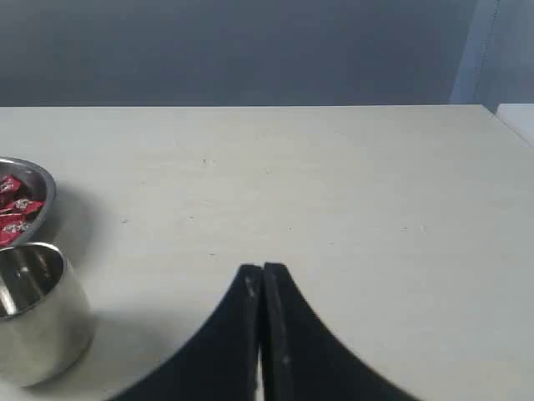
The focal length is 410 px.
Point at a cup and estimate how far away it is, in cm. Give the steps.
Pixel: (37, 322)
Edges: (46, 243), (46, 379)
Size in the image = 379 - 243 = 136 px
Actual size: about 8.8 cm
Distance = focal length * actual size / size in the image = 410 * 8.8 / 136 = 26.5 cm
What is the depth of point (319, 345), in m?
0.076
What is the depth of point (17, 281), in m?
0.294
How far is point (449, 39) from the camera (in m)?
0.742
